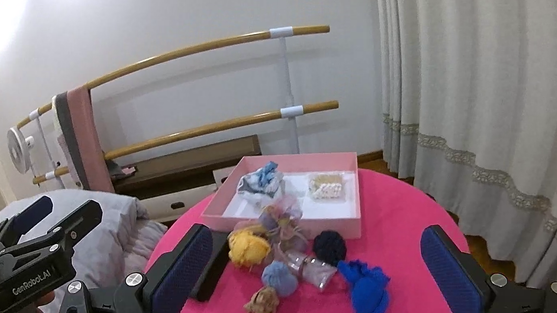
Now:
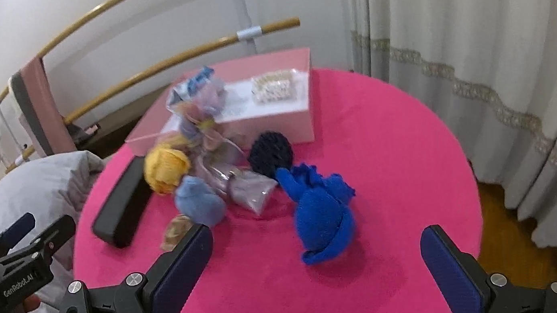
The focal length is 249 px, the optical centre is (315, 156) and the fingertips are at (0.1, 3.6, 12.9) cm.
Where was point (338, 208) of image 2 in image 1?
[379, 290]
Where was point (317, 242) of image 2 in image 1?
[364, 310]
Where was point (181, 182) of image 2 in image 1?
[263, 262]
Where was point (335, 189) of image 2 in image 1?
[377, 277]
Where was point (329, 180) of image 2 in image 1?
[373, 271]
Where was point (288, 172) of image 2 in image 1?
[346, 264]
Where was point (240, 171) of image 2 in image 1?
[310, 259]
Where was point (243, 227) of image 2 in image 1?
[309, 298]
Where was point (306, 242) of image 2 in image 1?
[357, 310]
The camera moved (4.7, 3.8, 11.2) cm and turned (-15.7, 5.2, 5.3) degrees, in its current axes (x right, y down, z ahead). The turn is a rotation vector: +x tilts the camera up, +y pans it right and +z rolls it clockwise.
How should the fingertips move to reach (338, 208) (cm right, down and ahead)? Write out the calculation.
In image 1: (379, 290)
Lens distortion: too large to triangulate
Depth by eye ~ 18.8 cm
Right of the camera = (x - centre x) * depth / focal length = (338 - 315) * 18.8 / 249 = 1.7 cm
Down from the camera = (y - centre y) * depth / focal length = (208 - 156) * 18.8 / 249 = 3.9 cm
Offset = (right, down, depth) - fingertips = (1.7, 3.9, 18.8) - (0.1, 3.6, 12.9) = (1.6, 0.3, 5.9) cm
Between the fingers? no
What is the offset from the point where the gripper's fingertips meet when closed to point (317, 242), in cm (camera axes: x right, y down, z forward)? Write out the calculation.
In image 1: (364, 310)
Lens distortion: too large to triangulate
Depth by eye ~ 18.0 cm
Right of the camera ~ 0.1 cm
Down from the camera ~ 6.4 cm
Offset = (right, down, depth) - fingertips = (0.1, 6.4, 18.0) - (0.1, 3.6, 12.9) = (0.0, 2.8, 5.1) cm
Between the fingers? no
